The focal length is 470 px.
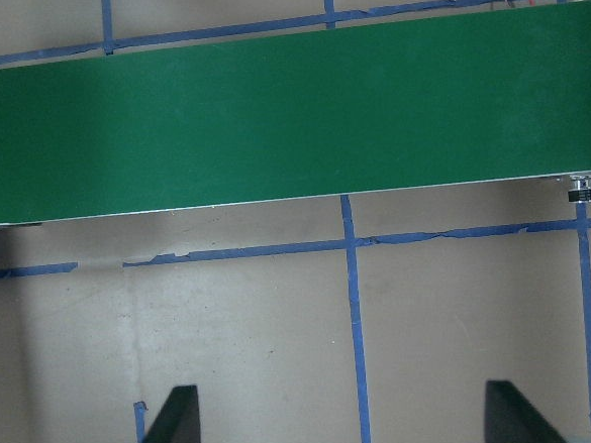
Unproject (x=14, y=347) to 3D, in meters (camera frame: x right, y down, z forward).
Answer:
(-0.321, 0.145, 0.539)

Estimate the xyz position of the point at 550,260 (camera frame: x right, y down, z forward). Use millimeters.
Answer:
(266, 41, 482)

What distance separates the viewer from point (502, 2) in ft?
1.572

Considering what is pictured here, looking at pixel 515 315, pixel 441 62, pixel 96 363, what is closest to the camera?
pixel 441 62

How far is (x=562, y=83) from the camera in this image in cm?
40.9

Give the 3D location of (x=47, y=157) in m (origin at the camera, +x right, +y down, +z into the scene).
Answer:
(-0.235, -0.060, 0.448)

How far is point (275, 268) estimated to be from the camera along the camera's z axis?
0.510 m

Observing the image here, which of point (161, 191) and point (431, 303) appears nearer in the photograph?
point (161, 191)

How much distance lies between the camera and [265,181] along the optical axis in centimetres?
43.1

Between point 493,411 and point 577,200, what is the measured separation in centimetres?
37.7

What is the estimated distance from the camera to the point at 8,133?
451 millimetres

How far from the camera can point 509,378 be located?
48.8cm

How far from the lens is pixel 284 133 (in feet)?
1.409

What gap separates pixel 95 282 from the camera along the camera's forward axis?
1.736 feet

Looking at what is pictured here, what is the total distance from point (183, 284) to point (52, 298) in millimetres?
153

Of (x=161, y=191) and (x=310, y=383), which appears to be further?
(x=310, y=383)

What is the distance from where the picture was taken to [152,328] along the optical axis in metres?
0.524

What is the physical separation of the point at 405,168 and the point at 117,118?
0.271 meters

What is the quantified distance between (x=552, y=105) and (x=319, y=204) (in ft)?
0.781

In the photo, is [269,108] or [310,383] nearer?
[269,108]

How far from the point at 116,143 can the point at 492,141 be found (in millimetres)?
344

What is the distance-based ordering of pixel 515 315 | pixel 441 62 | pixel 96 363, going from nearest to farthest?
1. pixel 441 62
2. pixel 515 315
3. pixel 96 363

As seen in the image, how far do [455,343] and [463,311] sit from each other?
0.036 meters
